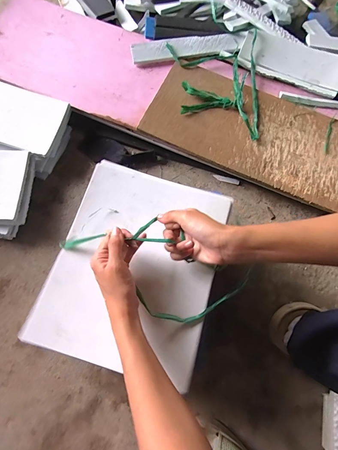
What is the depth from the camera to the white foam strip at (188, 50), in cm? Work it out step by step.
Opposite edges: (131, 55), (244, 39)
Physical size across the line of sight ≈ 27.4 cm
Size in the image = √((244 - 131)² + (55 - 39)²) = 114 px
Focal length ≈ 280 px
Distance = focal length × physical size / size in the image = 280 × 27.4 / 114 = 67.3 cm
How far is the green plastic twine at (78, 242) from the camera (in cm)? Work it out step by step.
Opposite edges: (70, 238), (208, 314)
Physical size across the line of sight ≈ 21.7 cm
Size in the image = √((208 - 70)² + (314 - 238)²) = 158 px
Distance = focal length × physical size / size in the image = 280 × 21.7 / 158 = 38.5 cm
